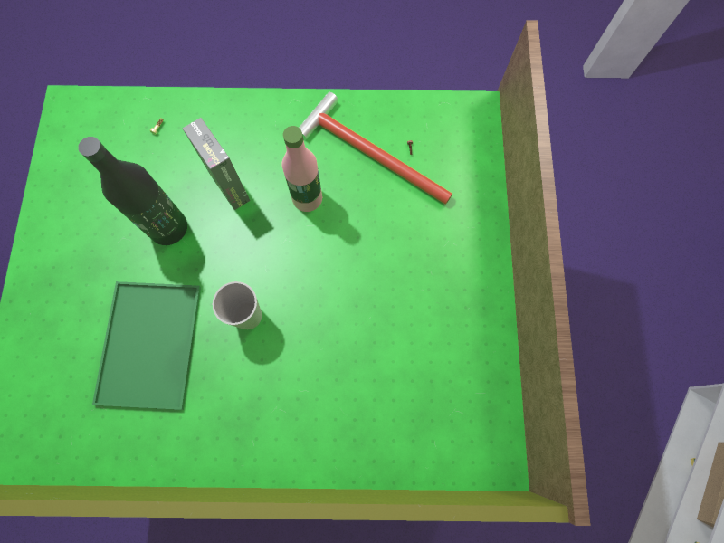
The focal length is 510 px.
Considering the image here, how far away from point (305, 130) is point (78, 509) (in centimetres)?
74.0

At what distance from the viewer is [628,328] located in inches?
73.08

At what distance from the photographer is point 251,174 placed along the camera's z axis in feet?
3.359

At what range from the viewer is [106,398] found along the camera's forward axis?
0.896 metres

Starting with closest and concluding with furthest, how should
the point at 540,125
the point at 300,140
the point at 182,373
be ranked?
the point at 300,140
the point at 540,125
the point at 182,373

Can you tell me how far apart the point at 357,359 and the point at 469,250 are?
0.299 meters

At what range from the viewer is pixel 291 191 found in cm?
93.1

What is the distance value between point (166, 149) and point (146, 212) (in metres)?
0.251

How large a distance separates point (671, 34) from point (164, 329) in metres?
2.421

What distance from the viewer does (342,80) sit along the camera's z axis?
2149 millimetres

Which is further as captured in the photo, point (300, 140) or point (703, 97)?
point (703, 97)

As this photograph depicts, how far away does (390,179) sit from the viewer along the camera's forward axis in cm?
102.2

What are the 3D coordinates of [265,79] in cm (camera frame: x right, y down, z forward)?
(-40.4, -80.7, 214.9)

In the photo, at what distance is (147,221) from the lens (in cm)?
86.8

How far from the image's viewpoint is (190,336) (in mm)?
920

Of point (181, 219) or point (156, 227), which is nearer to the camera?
point (156, 227)

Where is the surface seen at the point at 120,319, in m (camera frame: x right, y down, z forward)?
(-0.440, 0.088, 0.936)
